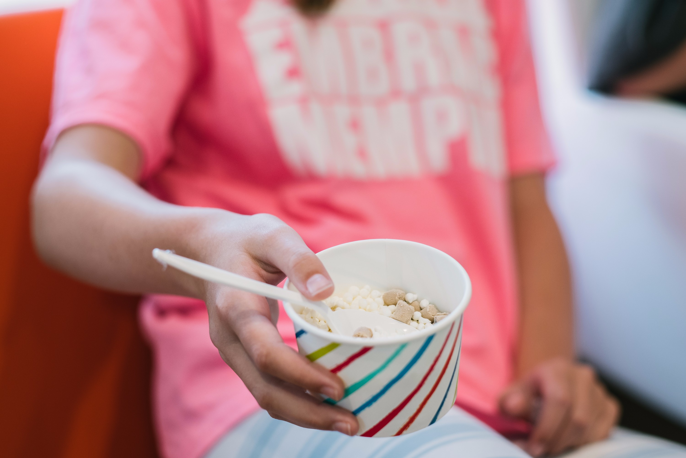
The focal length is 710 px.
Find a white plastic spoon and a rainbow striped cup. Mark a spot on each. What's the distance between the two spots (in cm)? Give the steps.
White plastic spoon: at (243, 283), depth ≈ 33.8 cm
Rainbow striped cup: at (397, 361), depth ≈ 32.7 cm
Difference in the image plane ≈ 8.0 cm
Depth difference = 33.8 - 32.7 = 1.1 cm
Total distance = √(difference in the image plane² + depth difference²) = √(8.0² + 1.1²) = 8.1 cm
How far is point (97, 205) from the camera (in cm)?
47.8
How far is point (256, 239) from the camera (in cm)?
36.9
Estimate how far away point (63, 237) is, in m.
0.492
